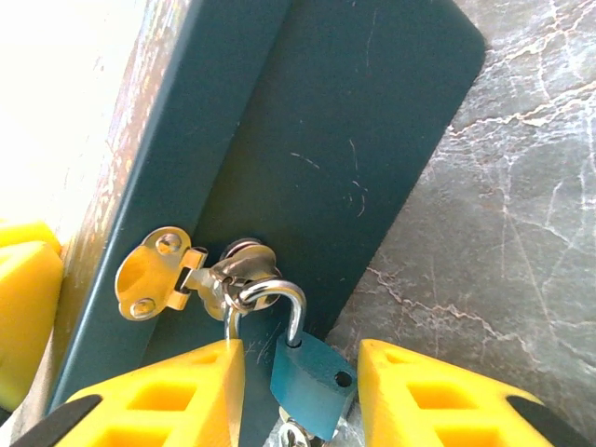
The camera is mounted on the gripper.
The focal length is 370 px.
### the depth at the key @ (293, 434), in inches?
4.7 inches.

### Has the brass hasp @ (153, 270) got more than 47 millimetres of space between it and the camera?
yep

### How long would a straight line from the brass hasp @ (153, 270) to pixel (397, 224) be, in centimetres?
About 6.9 centimetres, straight-line.

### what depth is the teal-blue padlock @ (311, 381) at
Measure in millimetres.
Approximately 100 millimetres.

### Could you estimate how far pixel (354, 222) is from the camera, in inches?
Roughly 4.0 inches from the viewpoint.

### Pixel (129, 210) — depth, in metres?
Depth: 0.069 metres.

